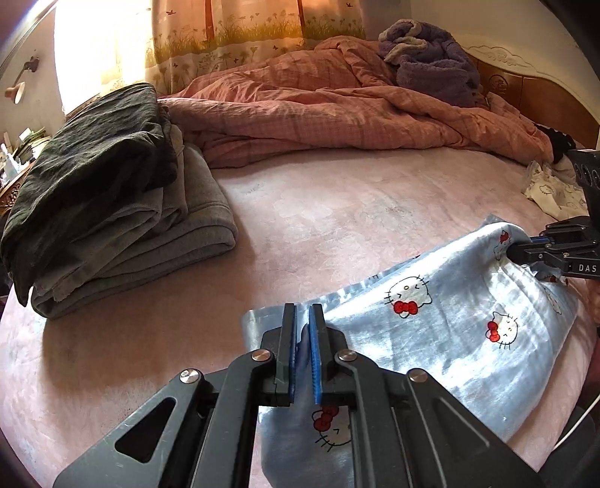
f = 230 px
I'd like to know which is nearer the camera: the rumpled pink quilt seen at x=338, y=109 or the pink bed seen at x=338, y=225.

pink bed

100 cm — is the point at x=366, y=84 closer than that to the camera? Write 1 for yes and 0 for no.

1

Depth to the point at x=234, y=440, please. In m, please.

0.039

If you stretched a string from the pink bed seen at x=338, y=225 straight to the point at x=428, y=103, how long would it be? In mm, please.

446

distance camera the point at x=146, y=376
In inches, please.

5.1

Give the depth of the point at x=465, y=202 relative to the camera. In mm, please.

264

